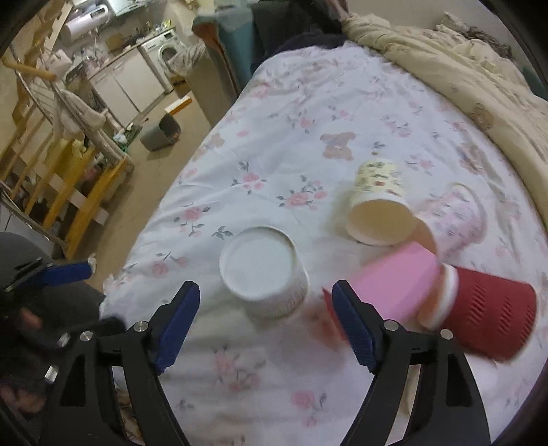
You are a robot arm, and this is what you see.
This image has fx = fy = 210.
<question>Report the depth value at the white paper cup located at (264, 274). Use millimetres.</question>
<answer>Close to 131 millimetres.</answer>
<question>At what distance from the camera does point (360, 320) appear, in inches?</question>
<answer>3.0 inches from the camera.</answer>
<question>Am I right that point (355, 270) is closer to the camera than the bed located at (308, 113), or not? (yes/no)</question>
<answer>yes</answer>
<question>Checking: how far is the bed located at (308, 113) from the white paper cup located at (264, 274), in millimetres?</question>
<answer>Somewhere around 297 millimetres.</answer>
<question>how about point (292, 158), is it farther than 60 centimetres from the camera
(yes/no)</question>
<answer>no</answer>
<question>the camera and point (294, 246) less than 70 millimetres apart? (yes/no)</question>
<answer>no</answer>
